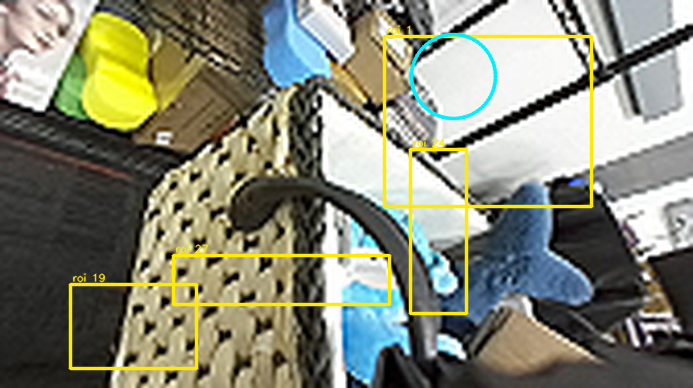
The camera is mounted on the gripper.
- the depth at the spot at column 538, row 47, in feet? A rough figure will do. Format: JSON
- {"value_ft": 4}
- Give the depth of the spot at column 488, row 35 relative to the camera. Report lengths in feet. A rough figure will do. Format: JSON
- {"value_ft": 4}
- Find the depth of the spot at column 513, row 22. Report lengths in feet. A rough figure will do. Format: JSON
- {"value_ft": 4}
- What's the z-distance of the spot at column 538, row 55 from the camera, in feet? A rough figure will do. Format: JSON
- {"value_ft": 5}
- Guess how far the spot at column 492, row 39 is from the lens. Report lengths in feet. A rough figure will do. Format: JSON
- {"value_ft": 4}
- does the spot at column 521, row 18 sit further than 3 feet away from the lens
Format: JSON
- {"value": true}
